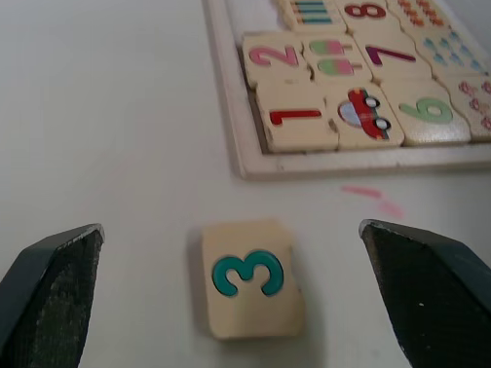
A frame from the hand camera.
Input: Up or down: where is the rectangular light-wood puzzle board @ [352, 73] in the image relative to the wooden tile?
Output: Up
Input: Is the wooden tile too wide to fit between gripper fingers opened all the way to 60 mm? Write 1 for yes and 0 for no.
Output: 0
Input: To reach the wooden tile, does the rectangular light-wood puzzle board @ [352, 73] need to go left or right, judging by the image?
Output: Left
